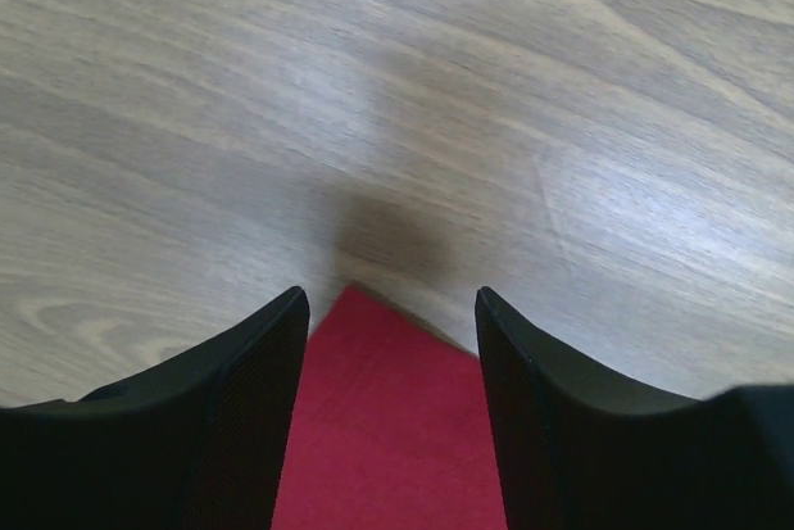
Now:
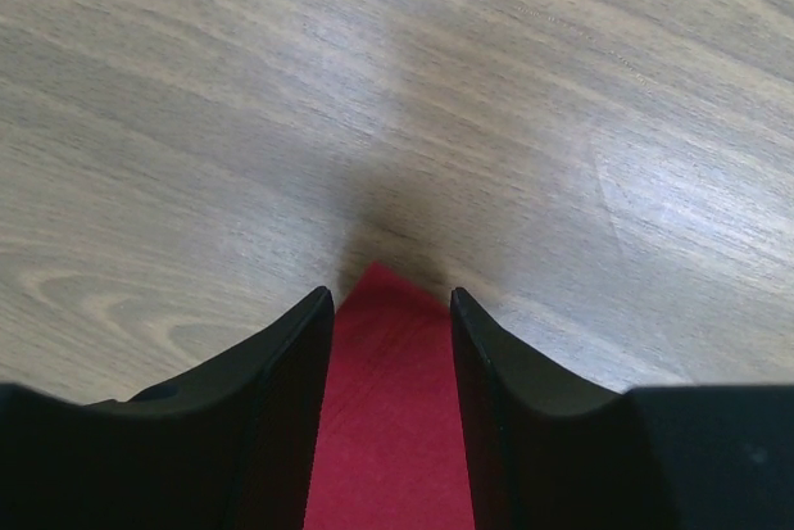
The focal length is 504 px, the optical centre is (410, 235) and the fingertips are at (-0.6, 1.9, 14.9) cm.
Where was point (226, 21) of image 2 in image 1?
[212, 72]
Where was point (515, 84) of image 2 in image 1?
[470, 125]
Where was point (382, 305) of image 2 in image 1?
[356, 324]
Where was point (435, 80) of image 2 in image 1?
[400, 123]
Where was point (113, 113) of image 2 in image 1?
[109, 155]
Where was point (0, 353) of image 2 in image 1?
out of view
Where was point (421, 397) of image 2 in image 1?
[396, 409]
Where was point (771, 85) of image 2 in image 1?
[692, 124]
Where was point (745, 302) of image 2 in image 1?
[683, 314]
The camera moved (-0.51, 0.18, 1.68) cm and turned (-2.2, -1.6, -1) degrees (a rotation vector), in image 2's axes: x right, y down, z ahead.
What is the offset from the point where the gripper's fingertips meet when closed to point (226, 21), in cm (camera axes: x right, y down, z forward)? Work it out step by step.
Same point in image 1: (212, 72)
Lens distortion: small
Corrected for the turn = (212, 72) rotated by (2.2, 1.6, 1) degrees = (229, 49)
Disparity in y = 49 − 21 = 28 px
Pixels from centre = 49 − 235 = -186 px
Depth = (focal length × move down − pixels from centre × move ahead) / disparity = (504 × 0.18 − (-186) × 1.68) / 28 = (90.72 − (-312.48)) / 28 = 403.2 / 28 = 14.4 cm
Right of the camera = (x − centre x) × depth / focal length = (226 − 410) × 14.4 / 504 = -5.3 cm
Down from the camera = (y − centre y) × depth / focal length = (21 − 235) × 14.4 / 504 = -6.1 cm
From the fingertips = (right, down, depth) − fingertips = (-5.3, -6.1, 14.4) − (-0.6, 1.9, 14.9) = (-4.7, -8.0, -0.5) cm
Would closing now pinch that exact spot? no
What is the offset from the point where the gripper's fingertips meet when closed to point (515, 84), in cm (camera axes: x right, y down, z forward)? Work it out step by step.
Same point in image 1: (470, 125)
Lens distortion: small
Corrected for the turn = (470, 125) rotated by (2.2, 1.6, 1) degrees = (487, 105)
Disparity in x = 487 − 515 = -28 px
Pixels from centre = 487 − 410 = 77 px
Depth = (focal length × move right − pixels from centre × move ahead) / disparity = (504 × (-0.51) − 77 × 1.68) / (-28) = (-257.04 − 129.36) / (-28) = -386.4 / (-28) = 13.8 cm
Right of the camera = (x − centre x) × depth / focal length = (515 − 410) × 13.8 / 504 = 2.9 cm
Down from the camera = (y − centre y) × depth / focal length = (84 − 235) × 13.8 / 504 = -4.1 cm
From the fingertips = (right, down, depth) − fingertips = (2.9, -4.1, 13.8) − (-0.6, 1.9, 14.9) = (3.5, -6.0, -1.1) cm
Would closing now pinch that exact spot? no
